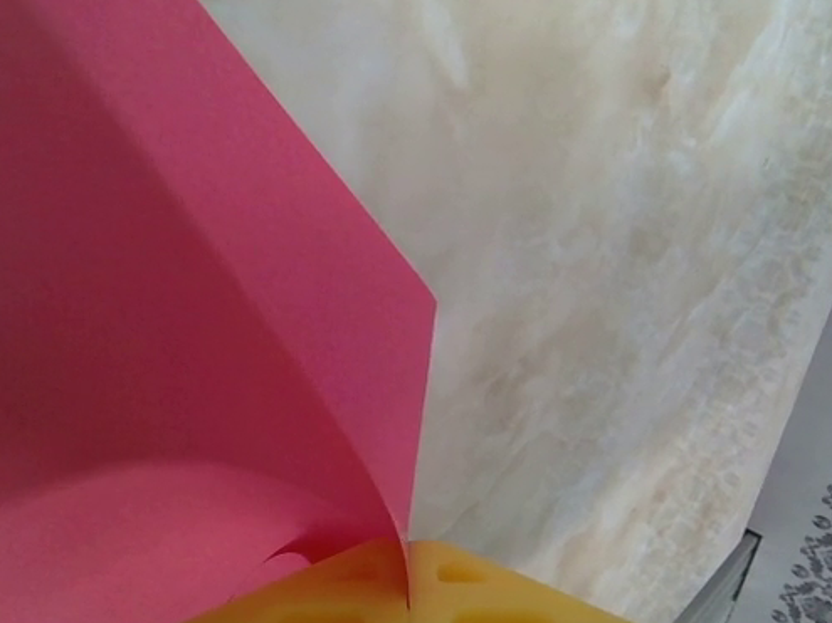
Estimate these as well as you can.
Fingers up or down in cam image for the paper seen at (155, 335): up
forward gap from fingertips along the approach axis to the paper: 0.5 inches
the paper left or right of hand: left
